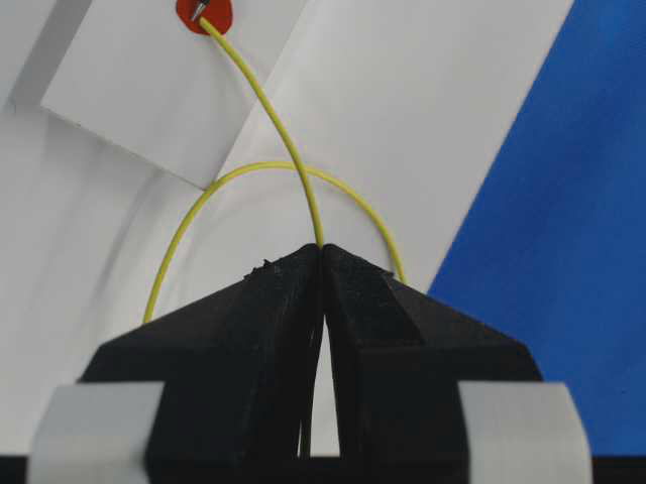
How far does the point at x=533, y=225 lie from the point of view of this shot?
A) 24.8 cm
B) 12.1 cm
C) 2.9 cm
D) 5.9 cm
A
How far away does the point at x=187, y=228 sit from the point where this was shot?
A) 21.4 cm
B) 12.5 cm
A
Please tell me the depth of the point at x=239, y=370 as seen from the camera.
A) 7.1 cm
B) 15.6 cm
A
How far back from the lens is the point at x=206, y=18?
A) 88.0 cm
B) 18.7 cm
C) 40.6 cm
D) 191.2 cm
B
